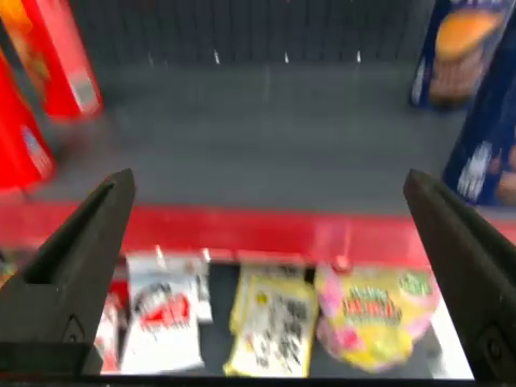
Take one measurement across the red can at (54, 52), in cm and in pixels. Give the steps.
Physical size ~ 6.2 cm
Edges: (24, 66), (80, 41)
Apparent size = sqrt((80 - 24)**2 + (66 - 41)**2) = 61 px
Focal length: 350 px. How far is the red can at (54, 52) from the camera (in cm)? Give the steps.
Depth = focal length * physical size / apparent size = 350 * 6.2 / 61 = 35.6 cm
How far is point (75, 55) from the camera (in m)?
0.369
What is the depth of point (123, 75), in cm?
47.4
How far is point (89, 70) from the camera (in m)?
0.394
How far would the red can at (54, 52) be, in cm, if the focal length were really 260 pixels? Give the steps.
Depth = focal length * physical size / apparent size = 260 * 6.2 / 61 = 26.4 cm
